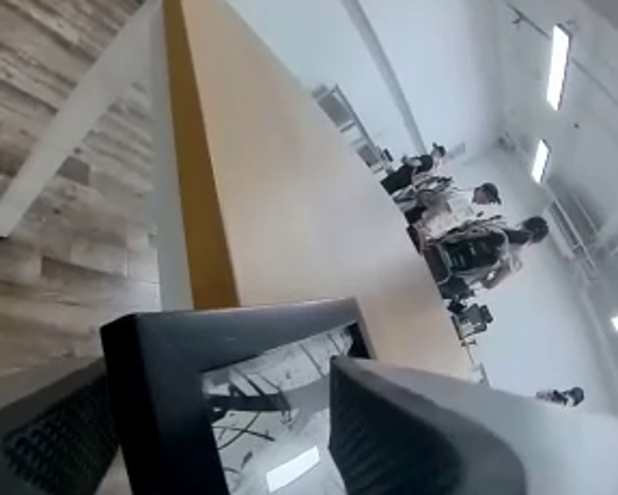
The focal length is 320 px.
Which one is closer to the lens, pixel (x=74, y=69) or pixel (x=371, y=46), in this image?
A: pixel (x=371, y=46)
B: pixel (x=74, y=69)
B
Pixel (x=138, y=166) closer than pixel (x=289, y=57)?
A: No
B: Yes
B
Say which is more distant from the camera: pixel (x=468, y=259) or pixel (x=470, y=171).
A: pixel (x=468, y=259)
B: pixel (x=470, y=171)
B
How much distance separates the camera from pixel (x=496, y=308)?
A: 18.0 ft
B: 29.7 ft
A
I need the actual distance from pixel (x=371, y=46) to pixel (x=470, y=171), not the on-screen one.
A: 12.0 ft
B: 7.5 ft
A
